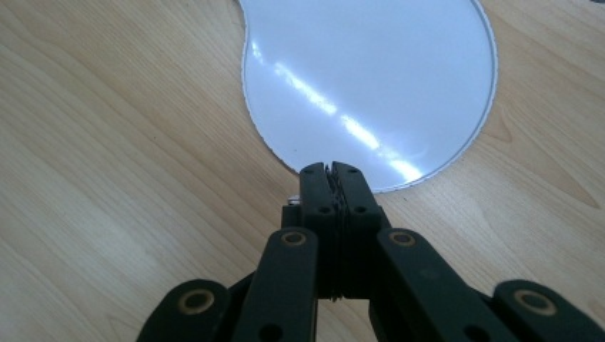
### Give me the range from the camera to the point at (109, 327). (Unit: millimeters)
227 millimeters, roughly.

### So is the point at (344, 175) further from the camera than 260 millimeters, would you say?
Nope.

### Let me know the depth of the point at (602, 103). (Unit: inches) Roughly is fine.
I'd say 8 inches.

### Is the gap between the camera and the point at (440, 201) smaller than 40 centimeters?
Yep.

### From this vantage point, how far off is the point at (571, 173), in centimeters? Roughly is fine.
It's about 21 centimeters away.

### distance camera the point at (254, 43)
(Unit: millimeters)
213 millimeters.

